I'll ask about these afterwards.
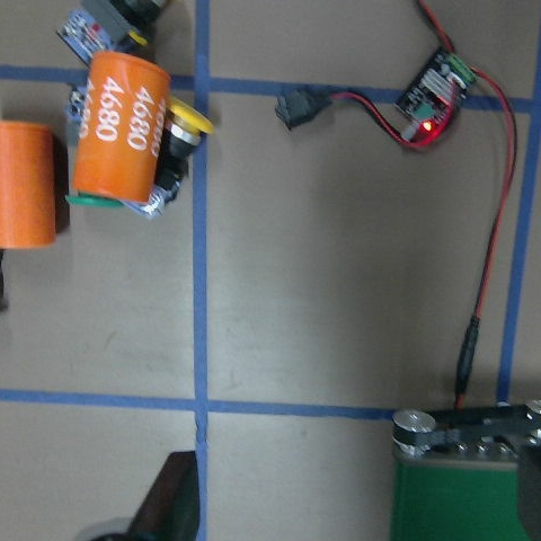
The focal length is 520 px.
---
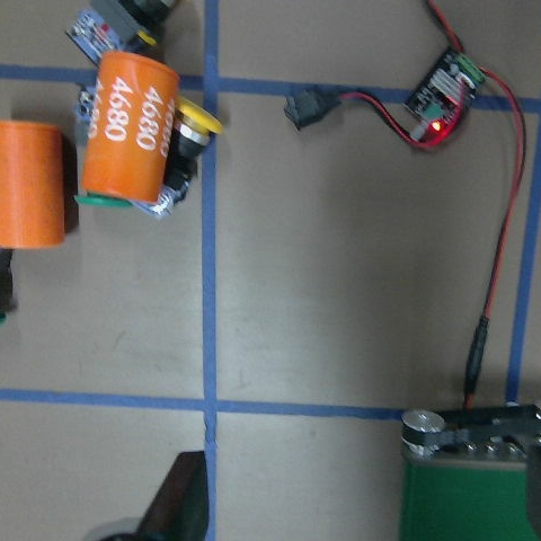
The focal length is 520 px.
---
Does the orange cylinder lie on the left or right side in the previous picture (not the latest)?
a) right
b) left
b

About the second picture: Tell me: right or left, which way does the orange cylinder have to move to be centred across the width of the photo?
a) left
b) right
b

